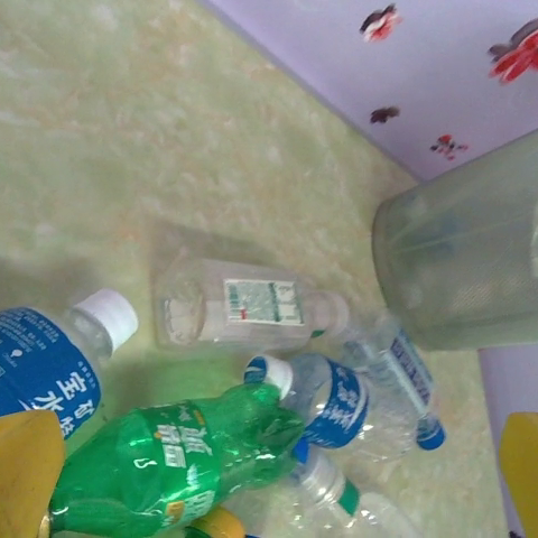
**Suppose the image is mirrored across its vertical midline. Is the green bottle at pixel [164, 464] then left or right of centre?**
right

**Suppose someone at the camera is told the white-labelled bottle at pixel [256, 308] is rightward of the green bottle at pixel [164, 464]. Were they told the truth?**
yes

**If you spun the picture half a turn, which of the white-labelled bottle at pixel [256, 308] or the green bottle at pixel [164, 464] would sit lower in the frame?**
the white-labelled bottle

